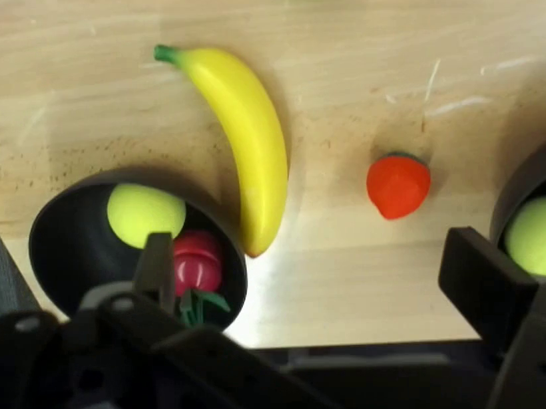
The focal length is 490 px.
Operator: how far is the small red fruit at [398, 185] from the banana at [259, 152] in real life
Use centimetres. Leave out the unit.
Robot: 9.7
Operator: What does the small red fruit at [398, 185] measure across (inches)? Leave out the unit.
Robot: 1.7
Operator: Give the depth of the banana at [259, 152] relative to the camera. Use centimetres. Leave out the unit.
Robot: 33.3
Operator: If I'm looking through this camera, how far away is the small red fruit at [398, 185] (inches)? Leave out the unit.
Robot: 13.0
